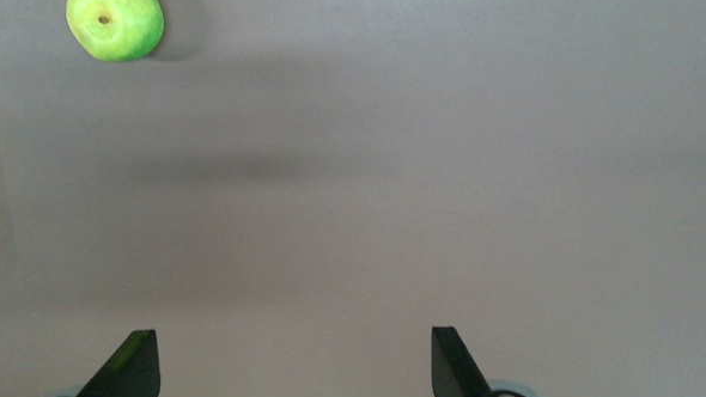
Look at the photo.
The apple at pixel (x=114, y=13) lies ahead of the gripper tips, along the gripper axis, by 27.0cm.
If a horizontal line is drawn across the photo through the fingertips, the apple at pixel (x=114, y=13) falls above it.
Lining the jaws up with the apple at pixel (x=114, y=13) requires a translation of 17.6cm left and 16.8cm up.
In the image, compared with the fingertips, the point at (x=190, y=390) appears lower.
